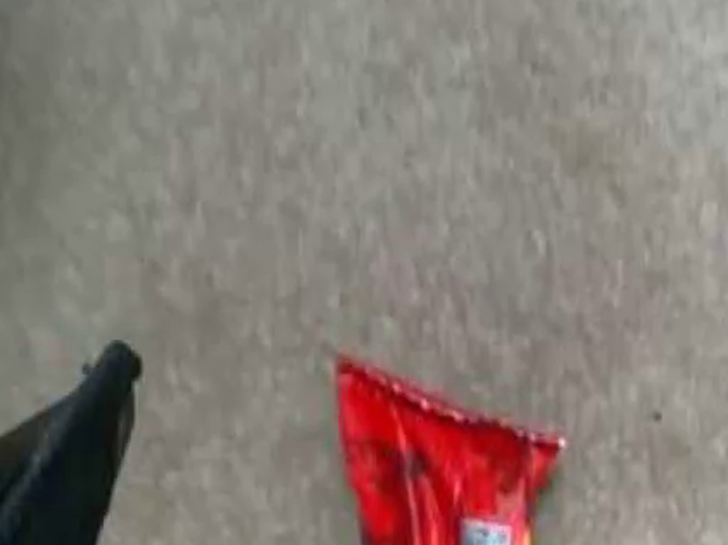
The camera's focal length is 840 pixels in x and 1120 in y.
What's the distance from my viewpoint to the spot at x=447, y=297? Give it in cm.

about 21.3 cm

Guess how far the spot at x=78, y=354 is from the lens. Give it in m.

about 0.214 m

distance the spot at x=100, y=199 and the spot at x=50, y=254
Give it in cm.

about 1.6 cm

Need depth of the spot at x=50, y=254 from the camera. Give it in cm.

about 22.4 cm

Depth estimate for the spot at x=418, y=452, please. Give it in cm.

about 18.8 cm

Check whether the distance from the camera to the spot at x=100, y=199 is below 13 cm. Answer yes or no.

no

